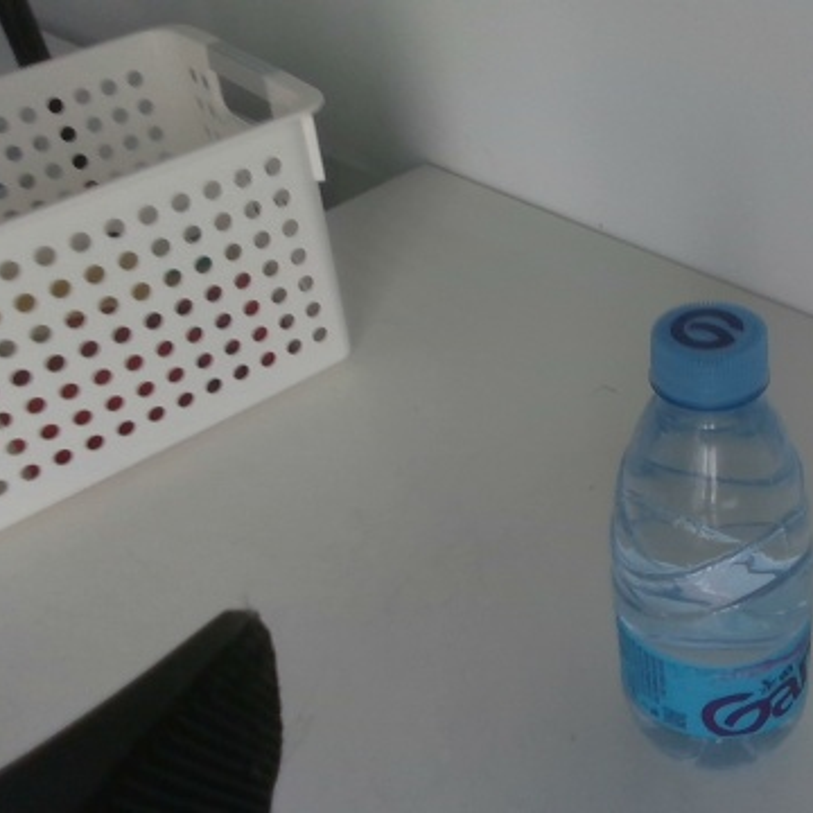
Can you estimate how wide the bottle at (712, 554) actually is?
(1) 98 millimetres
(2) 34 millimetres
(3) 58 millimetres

(3)

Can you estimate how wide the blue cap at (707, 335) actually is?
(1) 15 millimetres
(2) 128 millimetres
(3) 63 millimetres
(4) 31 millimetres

(4)

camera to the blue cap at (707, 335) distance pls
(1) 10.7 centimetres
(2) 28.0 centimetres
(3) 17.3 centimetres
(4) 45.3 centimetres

(2)

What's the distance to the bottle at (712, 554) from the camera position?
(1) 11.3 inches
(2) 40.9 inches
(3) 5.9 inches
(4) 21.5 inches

(1)

